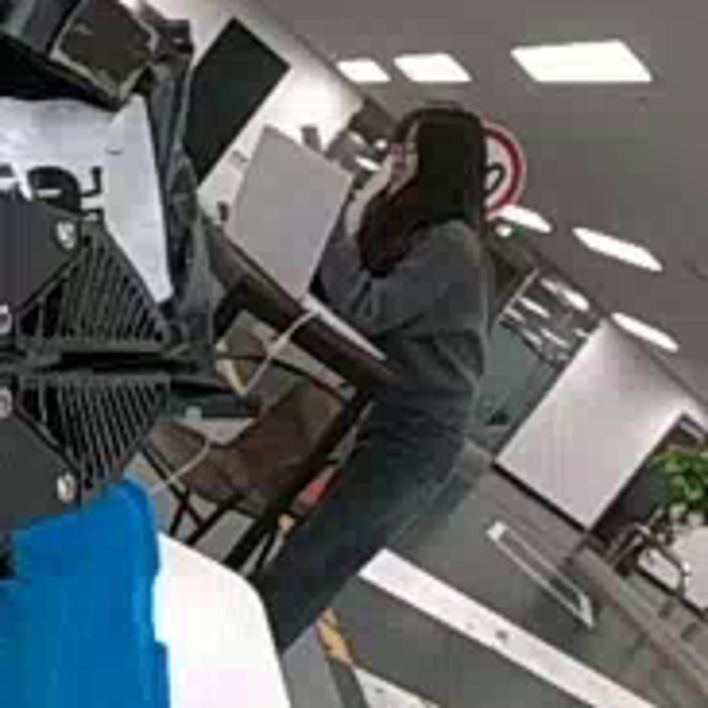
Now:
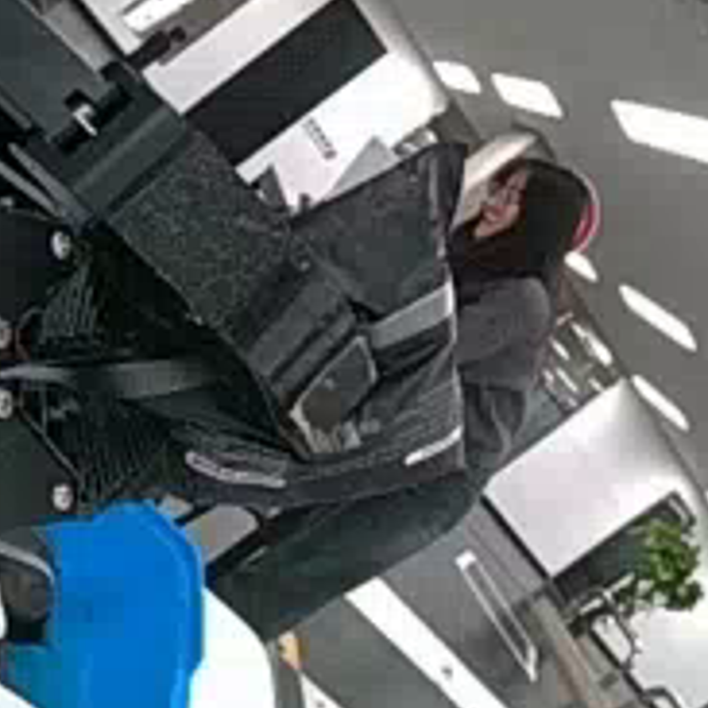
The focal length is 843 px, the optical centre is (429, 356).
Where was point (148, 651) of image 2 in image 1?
[115, 574]
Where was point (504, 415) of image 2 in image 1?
[464, 358]
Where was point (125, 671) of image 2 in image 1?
[98, 594]
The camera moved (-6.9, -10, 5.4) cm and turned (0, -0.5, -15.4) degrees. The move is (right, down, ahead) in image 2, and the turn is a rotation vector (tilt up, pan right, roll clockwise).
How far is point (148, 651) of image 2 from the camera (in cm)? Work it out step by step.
Same point in image 1: (115, 574)
Lens distortion: small
With the camera's turn undone = (115, 574) rotated by (0, 0.5, 15.4) degrees = (77, 483)
Shift in y = 483 - 651 = -168 px
Pixels from centre = 483 - 356 = 127 px
Depth = (focal length * move down - pixels from centre * move ahead) / shift = (843 * (-10) - 127 * 5.4) / (-168) = (-8430 - 685.8) / (-168) = -9115.8 / (-168) = 54.3 cm
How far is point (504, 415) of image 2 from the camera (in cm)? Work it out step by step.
Same point in image 1: (464, 358)
Lens distortion: small
With the camera's turn undone = (464, 358) rotated by (0, 0.5, 15.4) degrees = (469, 368)
Shift in y = 368 - 415 = -47 px
Pixels from centre = 368 - 356 = 12 px
Depth = (focal length * move down - pixels from centre * move ahead) / shift = (843 * (-10) - 12 * 5.4) / (-47) = (-8430 - 64.8) / (-47) = -8494.8 / (-47) = 180.7 cm
